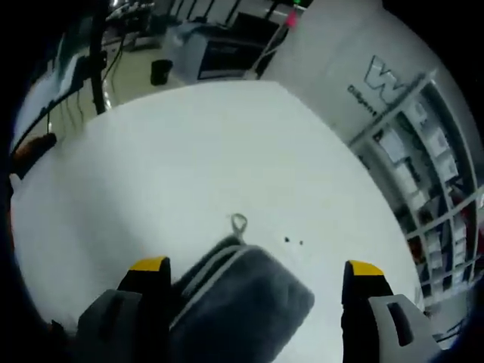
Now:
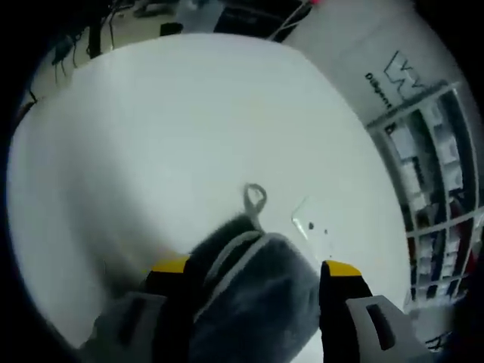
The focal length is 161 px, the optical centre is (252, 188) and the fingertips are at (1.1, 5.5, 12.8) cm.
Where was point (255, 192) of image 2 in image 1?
[239, 218]
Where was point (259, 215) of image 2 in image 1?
[242, 234]
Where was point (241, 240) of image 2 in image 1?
[223, 253]
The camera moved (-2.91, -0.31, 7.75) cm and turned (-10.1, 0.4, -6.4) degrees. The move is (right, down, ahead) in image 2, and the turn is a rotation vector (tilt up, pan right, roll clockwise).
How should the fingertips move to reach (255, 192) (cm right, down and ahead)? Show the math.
Match in image 1: (239, 218)
Lens distortion: small
Without the rotation = (239, 218) rotated by (10.1, -0.4, 6.4) degrees = (236, 188)
Shift in x = 236 − 255 = -19 px
Pixels from centre = 236 − 252 = -16 px
Depth = (focal length × move right − pixels from centre × move ahead) / shift = (161 × (-2.91) − (-16) × 7.75) / (-19) = (-468.51 − (-124)) / (-19) = -344.51 / (-19) = 18.1 cm
Right of the camera = (x − centre x) × depth / focal length = (255 − 252) × 18.1 / 161 = 0.3 cm
Down from the camera = (y − centre y) × depth / focal length = (192 − 188) × 18.1 / 161 = 0.4 cm
From the fingertips = (right, down, depth) − fingertips = (0.3, 0.4, 18.1) − (1.1, 5.5, 12.8) = (-0.8, -5.1, 5.3) cm
Between the fingers? no
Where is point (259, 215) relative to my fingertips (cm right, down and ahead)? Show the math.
Match in image 1: (242, 234)
Lens distortion: small
Without the rotation = (242, 234) rotated by (10.1, -0.4, 6.4) degrees = (238, 203)
Shift in x = 238 − 259 = -21 px
Pixels from centre = 238 − 252 = -14 px
Depth = (focal length × move right − pixels from centre × move ahead) / shift = (161 × (-2.91) − (-14) × 7.75) / (-21) = (-468.51 − (-108.5)) / (-21) = -360.01 / (-21) = 17.1 cm
Right of the camera = (x − centre x) × depth / focal length = (259 − 252) × 17.1 / 161 = 0.7 cm
Down from the camera = (y − centre y) × depth / focal length = (215 − 188) × 17.1 / 161 = 2.9 cm
From the fingertips = (right, down, depth) − fingertips = (0.7, 2.9, 17.1) − (1.1, 5.5, 12.8) = (-0.4, -2.6, 4.3) cm
Between the fingers? no
